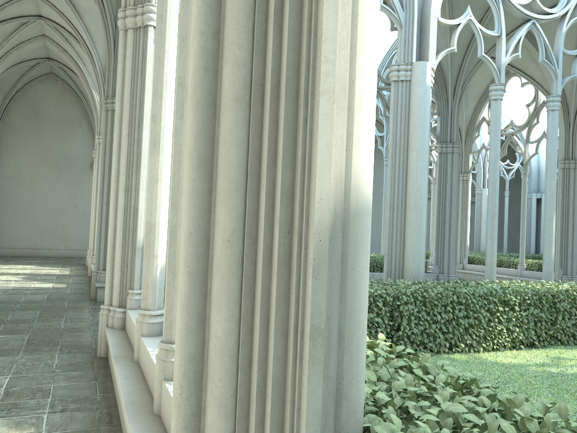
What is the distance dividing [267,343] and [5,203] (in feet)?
73.3

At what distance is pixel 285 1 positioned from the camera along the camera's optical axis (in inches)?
57.9

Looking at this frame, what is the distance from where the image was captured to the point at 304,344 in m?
1.39

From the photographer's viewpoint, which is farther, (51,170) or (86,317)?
(51,170)

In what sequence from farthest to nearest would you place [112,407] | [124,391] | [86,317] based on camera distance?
[86,317], [112,407], [124,391]

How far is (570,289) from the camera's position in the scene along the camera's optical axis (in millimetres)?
7202

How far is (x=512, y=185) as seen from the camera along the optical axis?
31175 millimetres

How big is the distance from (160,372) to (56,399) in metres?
1.80

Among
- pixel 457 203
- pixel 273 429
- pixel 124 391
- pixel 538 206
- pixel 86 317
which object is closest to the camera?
pixel 273 429

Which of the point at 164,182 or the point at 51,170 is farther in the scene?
the point at 51,170

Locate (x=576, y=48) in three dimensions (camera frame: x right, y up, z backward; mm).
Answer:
(8104, 4714, -14050)

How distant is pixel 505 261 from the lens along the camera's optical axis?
17.9m

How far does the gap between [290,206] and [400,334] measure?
4.95 metres

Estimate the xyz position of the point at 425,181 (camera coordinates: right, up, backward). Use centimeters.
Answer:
(196, 50, -717)

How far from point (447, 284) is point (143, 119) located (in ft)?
13.9

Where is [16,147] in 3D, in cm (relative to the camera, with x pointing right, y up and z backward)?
(-1128, 284, -2073)

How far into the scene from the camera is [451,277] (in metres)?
13.1

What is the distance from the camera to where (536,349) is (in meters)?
6.80

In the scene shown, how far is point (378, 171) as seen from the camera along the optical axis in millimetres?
27446

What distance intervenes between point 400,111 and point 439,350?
3.40 metres

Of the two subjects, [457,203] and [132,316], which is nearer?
[132,316]

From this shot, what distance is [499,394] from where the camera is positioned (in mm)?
4755

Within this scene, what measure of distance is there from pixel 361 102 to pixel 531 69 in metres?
16.2
